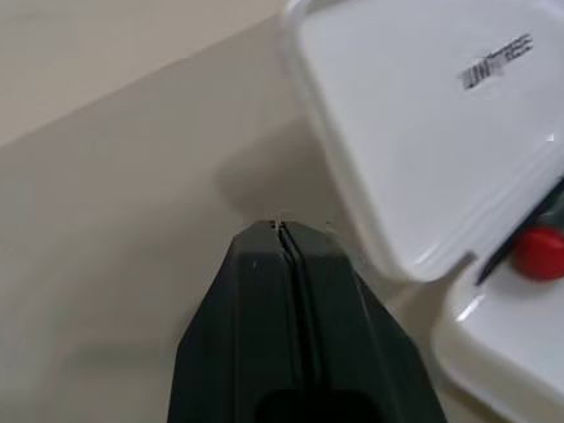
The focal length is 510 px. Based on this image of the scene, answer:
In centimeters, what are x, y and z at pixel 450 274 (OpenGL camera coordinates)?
(5.3, -2.0, -16.7)

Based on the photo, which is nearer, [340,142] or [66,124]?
[340,142]

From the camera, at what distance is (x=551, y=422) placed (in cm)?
12.2

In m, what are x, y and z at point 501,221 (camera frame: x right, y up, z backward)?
(0.072, -0.003, -0.173)

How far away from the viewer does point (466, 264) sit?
0.162 m

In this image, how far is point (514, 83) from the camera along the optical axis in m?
0.195

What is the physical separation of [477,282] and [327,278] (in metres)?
0.104

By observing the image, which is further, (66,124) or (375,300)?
(66,124)

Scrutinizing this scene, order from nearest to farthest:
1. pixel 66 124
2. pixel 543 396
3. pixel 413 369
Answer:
pixel 413 369 → pixel 543 396 → pixel 66 124

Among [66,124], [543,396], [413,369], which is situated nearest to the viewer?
[413,369]

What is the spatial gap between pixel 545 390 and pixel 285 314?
0.088m

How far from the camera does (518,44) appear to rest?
0.654 ft

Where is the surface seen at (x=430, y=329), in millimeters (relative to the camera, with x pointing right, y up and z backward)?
(43, -34, -153)

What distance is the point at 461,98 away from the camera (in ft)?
0.563

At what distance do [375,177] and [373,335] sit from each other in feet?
0.257

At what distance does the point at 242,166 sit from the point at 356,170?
0.083 metres

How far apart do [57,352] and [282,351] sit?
0.102 metres

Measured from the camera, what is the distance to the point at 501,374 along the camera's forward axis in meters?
0.130

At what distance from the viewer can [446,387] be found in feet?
0.462

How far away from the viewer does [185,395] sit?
60mm

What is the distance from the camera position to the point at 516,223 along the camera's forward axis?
0.178 m

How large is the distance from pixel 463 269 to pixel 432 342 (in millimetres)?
28

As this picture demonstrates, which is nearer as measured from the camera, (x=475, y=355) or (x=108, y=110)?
(x=475, y=355)
